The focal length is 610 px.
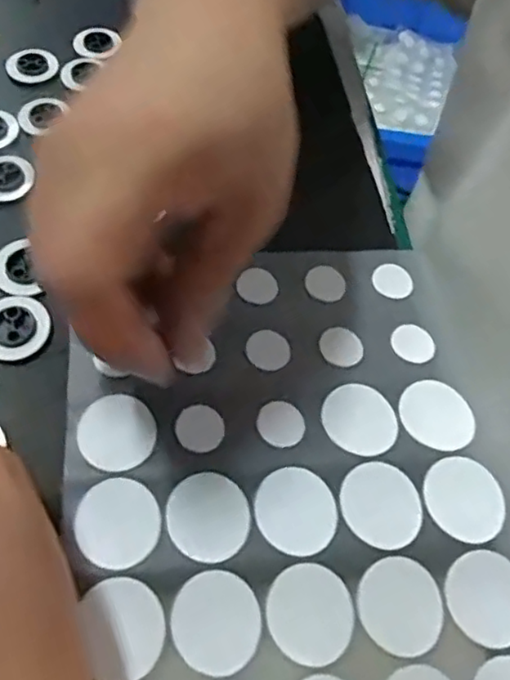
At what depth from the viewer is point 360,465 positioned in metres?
0.24

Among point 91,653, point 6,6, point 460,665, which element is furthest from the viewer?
point 6,6

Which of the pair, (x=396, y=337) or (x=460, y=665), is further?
(x=396, y=337)

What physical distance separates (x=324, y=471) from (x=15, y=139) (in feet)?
0.69

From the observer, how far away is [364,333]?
271 mm

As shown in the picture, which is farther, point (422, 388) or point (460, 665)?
point (422, 388)

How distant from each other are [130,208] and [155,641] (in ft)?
0.46

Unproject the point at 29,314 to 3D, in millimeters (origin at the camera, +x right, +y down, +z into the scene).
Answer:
(-92, -11, 244)

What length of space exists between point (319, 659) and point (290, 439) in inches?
2.66

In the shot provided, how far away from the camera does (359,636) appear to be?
8.86 inches

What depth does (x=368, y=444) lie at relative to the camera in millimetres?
248

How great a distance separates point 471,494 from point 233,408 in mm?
90

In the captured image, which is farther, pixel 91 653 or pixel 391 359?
pixel 391 359

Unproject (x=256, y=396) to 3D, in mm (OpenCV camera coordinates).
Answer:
(-1, 20, 249)

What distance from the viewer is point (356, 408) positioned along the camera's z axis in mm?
254

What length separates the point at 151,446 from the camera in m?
0.23

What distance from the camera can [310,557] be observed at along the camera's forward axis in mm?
228

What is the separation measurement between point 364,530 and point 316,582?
0.079 feet

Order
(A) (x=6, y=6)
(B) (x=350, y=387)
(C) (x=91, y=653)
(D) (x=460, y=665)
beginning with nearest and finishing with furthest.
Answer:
(C) (x=91, y=653)
(D) (x=460, y=665)
(B) (x=350, y=387)
(A) (x=6, y=6)

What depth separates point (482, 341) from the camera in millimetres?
273

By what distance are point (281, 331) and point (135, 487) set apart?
8.6 centimetres

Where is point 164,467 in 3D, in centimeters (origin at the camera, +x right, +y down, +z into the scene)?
(-3.4, 4.4, 23.2)

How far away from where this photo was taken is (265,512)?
0.23m
